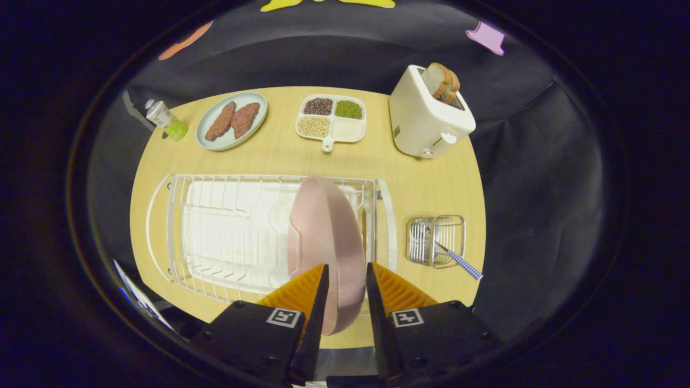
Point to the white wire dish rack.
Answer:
[227,231]

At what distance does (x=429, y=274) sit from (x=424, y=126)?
14.31 inches

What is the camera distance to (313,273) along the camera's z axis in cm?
12.3

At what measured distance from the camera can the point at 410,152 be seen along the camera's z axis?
375mm

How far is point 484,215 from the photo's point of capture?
1.298ft

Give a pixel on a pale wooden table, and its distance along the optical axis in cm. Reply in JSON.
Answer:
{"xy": [420, 183], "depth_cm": 38.2}

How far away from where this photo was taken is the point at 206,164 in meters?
0.300

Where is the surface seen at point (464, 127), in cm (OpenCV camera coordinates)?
(22.4, -16.0, 25.4)

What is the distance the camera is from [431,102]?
247 millimetres

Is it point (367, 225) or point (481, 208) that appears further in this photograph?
point (481, 208)

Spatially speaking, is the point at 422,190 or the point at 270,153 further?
the point at 422,190

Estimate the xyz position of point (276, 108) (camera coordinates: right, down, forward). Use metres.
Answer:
(-0.198, -0.281, 0.373)

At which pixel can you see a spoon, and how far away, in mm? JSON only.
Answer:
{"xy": [461, 262], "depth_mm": 239}

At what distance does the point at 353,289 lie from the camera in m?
0.114

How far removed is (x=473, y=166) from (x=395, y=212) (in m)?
0.335

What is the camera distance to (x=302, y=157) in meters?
0.348

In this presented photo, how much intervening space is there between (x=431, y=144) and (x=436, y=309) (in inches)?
13.74

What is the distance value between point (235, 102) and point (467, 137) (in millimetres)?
760

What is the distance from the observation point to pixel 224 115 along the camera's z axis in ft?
1.066

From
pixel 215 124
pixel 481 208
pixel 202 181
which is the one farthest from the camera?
pixel 481 208
